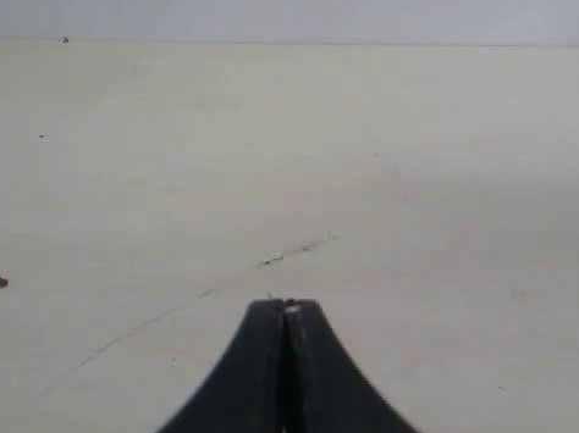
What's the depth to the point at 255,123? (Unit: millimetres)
529 millimetres

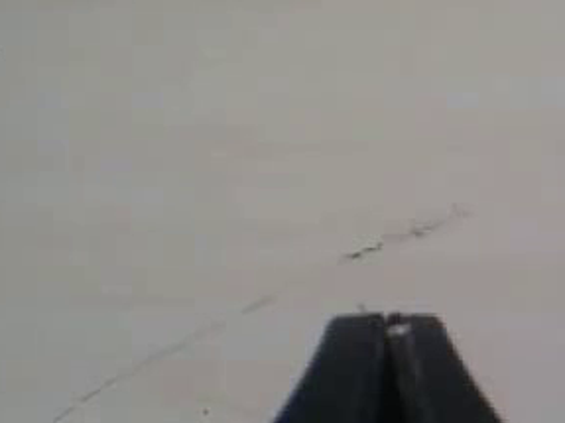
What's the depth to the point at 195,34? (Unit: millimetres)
528 millimetres

